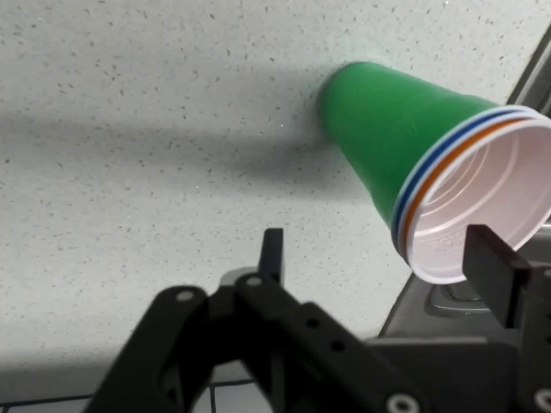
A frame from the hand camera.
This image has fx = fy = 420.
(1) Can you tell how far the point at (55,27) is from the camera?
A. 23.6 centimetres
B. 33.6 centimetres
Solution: A.
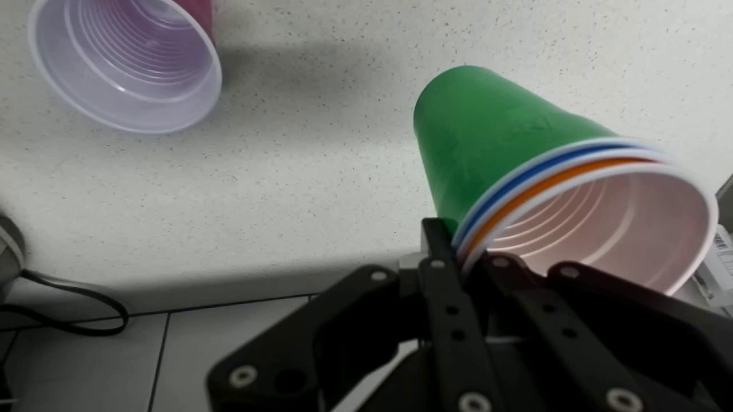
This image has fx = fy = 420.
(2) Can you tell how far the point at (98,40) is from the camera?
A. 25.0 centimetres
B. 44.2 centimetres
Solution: A.
